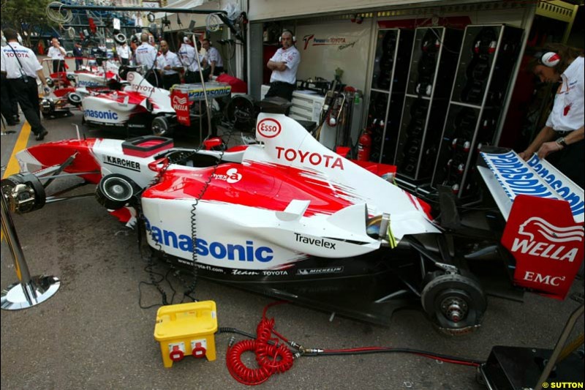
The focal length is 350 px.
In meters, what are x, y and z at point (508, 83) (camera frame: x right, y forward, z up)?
(2.76, 4.44, 1.42)

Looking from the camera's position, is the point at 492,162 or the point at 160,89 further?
the point at 160,89

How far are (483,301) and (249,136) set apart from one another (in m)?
4.43

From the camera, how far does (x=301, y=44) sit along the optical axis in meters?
7.98

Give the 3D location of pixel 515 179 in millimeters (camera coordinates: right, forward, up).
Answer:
(1583, 2473, 109)

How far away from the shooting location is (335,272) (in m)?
2.37

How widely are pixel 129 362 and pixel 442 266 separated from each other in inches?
78.8

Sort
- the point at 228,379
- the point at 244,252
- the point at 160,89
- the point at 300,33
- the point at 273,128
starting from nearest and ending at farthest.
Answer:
the point at 228,379
the point at 244,252
the point at 273,128
the point at 160,89
the point at 300,33

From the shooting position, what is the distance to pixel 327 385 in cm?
206

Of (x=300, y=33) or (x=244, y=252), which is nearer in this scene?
(x=244, y=252)

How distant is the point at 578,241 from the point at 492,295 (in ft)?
2.16

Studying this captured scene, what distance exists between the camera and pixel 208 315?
218 cm

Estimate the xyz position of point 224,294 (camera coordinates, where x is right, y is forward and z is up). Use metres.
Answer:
(-0.54, 2.79, -0.80)

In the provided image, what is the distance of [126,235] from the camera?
354 cm

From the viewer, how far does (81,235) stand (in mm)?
3533

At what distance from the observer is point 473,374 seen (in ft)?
7.14

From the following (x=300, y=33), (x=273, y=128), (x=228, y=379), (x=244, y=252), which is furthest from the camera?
(x=300, y=33)

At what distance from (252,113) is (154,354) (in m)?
3.93

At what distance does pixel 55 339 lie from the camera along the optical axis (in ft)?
7.50

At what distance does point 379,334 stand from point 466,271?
775 mm

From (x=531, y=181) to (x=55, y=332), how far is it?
3.40m

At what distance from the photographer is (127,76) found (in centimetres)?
708
